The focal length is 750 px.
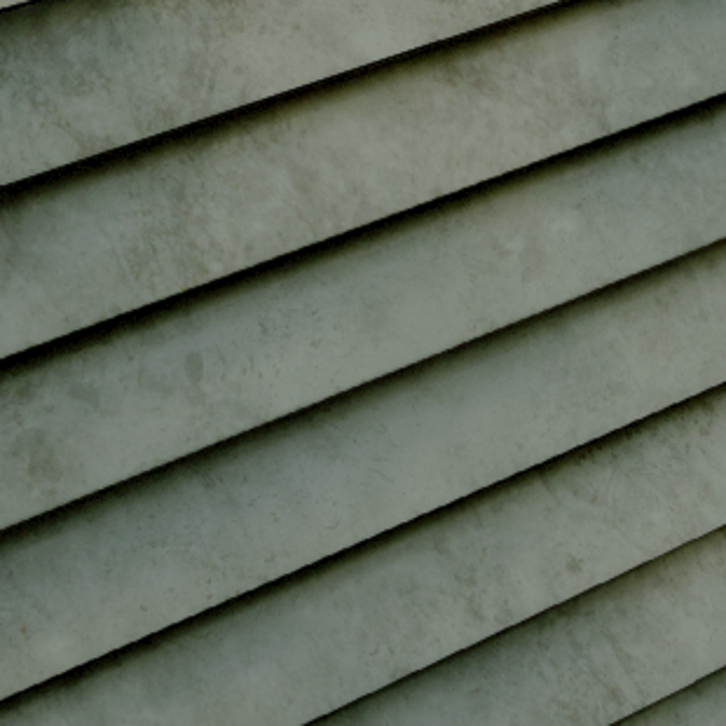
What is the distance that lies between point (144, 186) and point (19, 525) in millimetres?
577

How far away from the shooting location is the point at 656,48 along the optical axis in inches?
54.6

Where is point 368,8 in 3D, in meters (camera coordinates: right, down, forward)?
(0.01, -0.60, 1.24)

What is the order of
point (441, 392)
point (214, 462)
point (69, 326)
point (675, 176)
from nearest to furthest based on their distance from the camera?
point (69, 326) < point (214, 462) < point (441, 392) < point (675, 176)

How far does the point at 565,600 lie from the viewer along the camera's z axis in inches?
55.9

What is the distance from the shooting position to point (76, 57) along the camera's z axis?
1125 mm

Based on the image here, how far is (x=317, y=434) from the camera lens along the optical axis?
50.2 inches

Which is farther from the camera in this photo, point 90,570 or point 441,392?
point 441,392

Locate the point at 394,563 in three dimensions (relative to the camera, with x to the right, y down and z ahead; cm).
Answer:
(5, 34, 133)

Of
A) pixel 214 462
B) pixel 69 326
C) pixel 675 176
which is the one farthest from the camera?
pixel 675 176

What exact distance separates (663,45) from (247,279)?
2.86 ft

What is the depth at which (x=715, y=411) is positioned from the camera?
1.47m

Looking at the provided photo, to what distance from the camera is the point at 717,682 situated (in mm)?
1514

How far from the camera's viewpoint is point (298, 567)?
1267 mm

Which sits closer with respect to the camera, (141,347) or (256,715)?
(141,347)

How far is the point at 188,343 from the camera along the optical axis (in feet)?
3.95

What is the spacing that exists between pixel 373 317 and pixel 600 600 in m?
0.67

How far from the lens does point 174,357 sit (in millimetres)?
1199

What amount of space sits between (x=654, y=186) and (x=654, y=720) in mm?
986

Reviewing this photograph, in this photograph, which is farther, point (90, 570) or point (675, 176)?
point (675, 176)

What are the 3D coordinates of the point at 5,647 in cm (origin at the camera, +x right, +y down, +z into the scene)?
(-57, 45, 116)

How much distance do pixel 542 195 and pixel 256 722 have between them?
3.37 ft

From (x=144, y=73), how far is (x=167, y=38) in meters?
0.07
